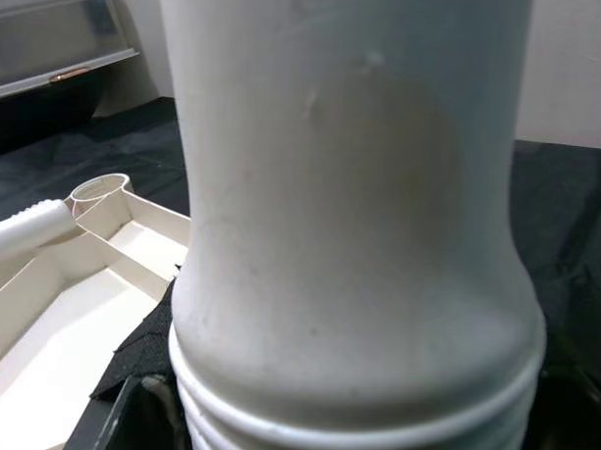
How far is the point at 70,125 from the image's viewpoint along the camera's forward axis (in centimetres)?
75.4

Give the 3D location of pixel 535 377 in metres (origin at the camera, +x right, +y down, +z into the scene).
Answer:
(0.037, 0.024, 0.062)

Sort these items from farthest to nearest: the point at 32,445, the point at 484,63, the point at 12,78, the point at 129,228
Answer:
the point at 12,78, the point at 129,228, the point at 32,445, the point at 484,63

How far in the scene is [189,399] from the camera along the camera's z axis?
0.061m

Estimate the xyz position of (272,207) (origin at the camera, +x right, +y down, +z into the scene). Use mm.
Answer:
(-4, -2, 55)

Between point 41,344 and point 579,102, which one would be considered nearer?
point 41,344

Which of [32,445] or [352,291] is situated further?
[32,445]

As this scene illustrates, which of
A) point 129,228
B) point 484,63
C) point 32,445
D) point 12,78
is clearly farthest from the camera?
point 12,78

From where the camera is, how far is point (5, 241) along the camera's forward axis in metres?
0.310

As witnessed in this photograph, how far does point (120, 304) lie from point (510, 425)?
292 mm

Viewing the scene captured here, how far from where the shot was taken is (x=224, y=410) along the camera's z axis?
57mm

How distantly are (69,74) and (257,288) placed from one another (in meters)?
0.787

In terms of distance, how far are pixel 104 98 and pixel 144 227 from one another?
53.5 cm

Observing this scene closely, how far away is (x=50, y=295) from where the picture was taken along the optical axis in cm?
30.8

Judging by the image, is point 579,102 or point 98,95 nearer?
point 579,102

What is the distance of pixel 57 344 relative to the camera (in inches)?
10.70

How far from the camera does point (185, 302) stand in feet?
0.212

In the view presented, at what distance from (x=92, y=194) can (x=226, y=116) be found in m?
0.421

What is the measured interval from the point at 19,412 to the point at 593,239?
0.373 m

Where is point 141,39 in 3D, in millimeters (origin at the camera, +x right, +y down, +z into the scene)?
(-312, -365, 782)

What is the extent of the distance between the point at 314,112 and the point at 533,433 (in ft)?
0.206

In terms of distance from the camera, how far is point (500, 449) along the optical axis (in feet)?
0.199

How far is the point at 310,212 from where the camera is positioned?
2.13 inches
